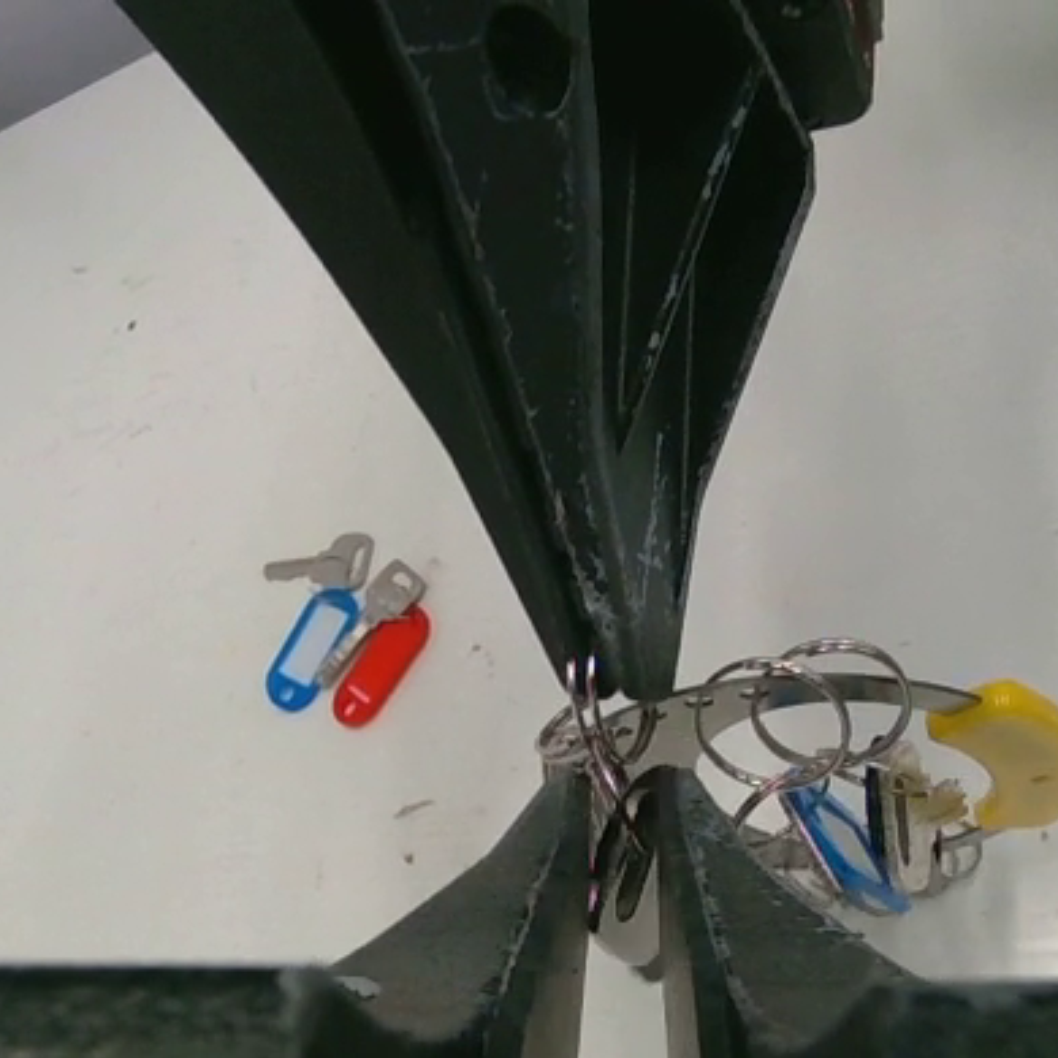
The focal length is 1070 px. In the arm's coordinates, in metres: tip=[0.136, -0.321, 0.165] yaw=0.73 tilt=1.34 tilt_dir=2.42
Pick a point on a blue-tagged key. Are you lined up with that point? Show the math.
Blue-tagged key: at (329, 617)
Where the gripper would land, going straight down: (628, 790)
Error right in the image ≈ -0.191 m
Error up in the image ≈ 0.132 m
Image right, in the arm's axes = (cos(yaw), sin(yaw)) = (cos(0.73), sin(0.73)) = (0.745, 0.667)
Image up, in the arm's axes = (-sin(yaw), cos(yaw)) = (-0.667, 0.745)
Move = error right × image right + error up × image up = -0.191 × (0.745, 0.667) + 0.132 × (-0.667, 0.745) = (-0.230, -0.029) m
Goal = tip + move = (0.136, -0.321) + (-0.230, -0.029) = (-0.094, -0.350) m
Length of the move = √((-0.230)² + (-0.029)²) = 0.232 m
Lined up (within 0.02 m)? 0.232 ≥ 0.02, so no
